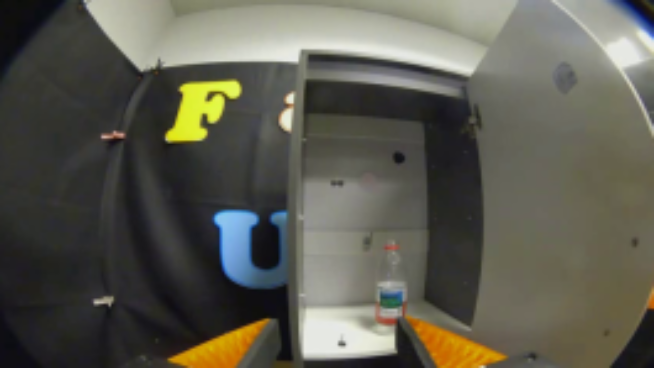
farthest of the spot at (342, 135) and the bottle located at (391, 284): The spot at (342, 135).
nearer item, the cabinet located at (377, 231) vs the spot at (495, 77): The spot at (495, 77).
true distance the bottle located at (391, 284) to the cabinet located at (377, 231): 23.5 cm.
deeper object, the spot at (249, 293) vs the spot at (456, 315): The spot at (249, 293).
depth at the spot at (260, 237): 77.5 cm.
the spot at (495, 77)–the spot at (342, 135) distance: 44.2 cm.
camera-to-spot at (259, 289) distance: 74.4 cm.
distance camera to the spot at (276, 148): 84.8 cm.
